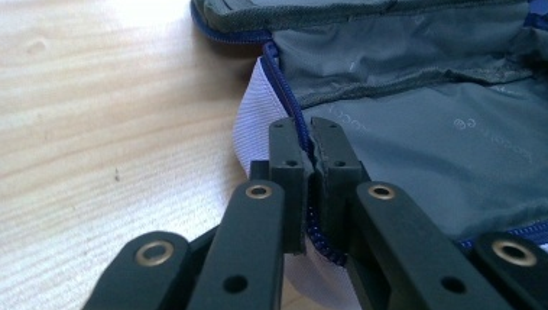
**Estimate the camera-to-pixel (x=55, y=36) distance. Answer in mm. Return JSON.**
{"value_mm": 174}

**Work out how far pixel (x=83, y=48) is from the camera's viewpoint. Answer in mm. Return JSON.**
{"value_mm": 174}

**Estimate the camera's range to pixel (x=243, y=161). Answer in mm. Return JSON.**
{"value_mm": 147}

